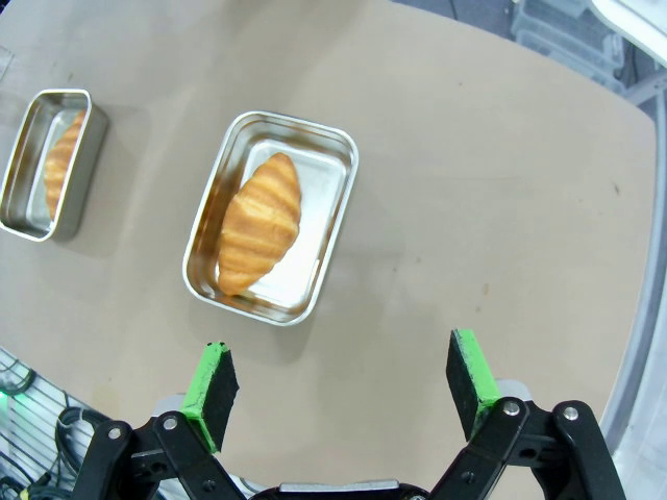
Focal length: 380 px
pixel (194, 46) z-depth: 397 mm
depth at pixel (326, 179): 383 mm
pixel (328, 99) z distance from camera: 389 mm
distance pixel (63, 246) to pixel (267, 415): 326 mm
range to pixel (323, 239): 379 mm
